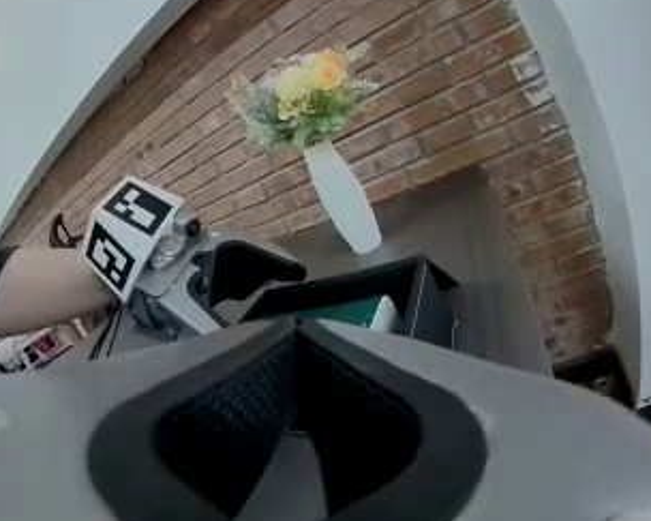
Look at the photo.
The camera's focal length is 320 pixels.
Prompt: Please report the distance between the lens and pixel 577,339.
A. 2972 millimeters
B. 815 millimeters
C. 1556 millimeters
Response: B. 815 millimeters

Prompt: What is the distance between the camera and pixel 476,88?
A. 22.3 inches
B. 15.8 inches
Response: A. 22.3 inches

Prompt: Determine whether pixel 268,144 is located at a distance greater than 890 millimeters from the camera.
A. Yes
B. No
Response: B. No

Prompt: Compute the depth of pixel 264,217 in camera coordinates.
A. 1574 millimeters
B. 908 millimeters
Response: B. 908 millimeters

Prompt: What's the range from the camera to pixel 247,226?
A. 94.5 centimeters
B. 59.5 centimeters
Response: A. 94.5 centimeters

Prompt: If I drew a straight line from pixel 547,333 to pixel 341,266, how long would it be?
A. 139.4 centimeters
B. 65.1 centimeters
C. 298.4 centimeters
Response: B. 65.1 centimeters

